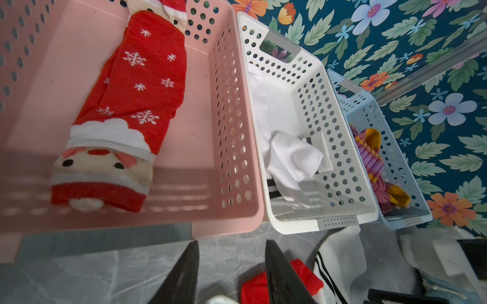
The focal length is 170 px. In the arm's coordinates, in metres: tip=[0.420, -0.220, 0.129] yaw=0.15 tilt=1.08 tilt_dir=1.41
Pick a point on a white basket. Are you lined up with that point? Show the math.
White basket: at (305, 111)
Going straight down, the gripper lands at: (183, 253)
Error right in the image ≈ 0.219 m
Error up in the image ≈ 0.256 m
Image right, in the arm's axes = (cos(yaw), sin(yaw)) = (cos(0.15), sin(0.15)) = (0.989, 0.149)
Image up, in the arm's axes = (-sin(yaw), cos(yaw)) = (-0.149, 0.989)
Move = error right × image right + error up × image up = 0.219 × (0.989, 0.149) + 0.256 × (-0.149, 0.989) = (0.178, 0.286) m
New position = tip + move = (0.420, -0.220) + (0.178, 0.286) = (0.598, 0.066) m
Length of the move = √(0.178² + 0.286²) = 0.337 m
Lined up (within 0.02 m)? 0.337 ≥ 0.02, so no
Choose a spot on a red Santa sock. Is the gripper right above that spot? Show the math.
Red Santa sock: at (102, 171)
Going straight down, the gripper lands at: (183, 253)
Error right in the image ≈ -0.088 m
Error up in the image ≈ 0.057 m
Image right, in the arm's axes = (cos(yaw), sin(yaw)) = (cos(0.15), sin(0.15)) = (0.989, 0.149)
Image up, in the arm's axes = (-sin(yaw), cos(yaw)) = (-0.149, 0.989)
Move = error right × image right + error up × image up = -0.088 × (0.989, 0.149) + 0.057 × (-0.149, 0.989) = (-0.096, 0.043) m
New position = tip + move = (0.420, -0.220) + (-0.096, 0.043) = (0.324, -0.177) m
Length of the move = √((-0.096)² + 0.043²) = 0.105 m
Lined up (within 0.02 m)? 0.105 ≥ 0.02, so no
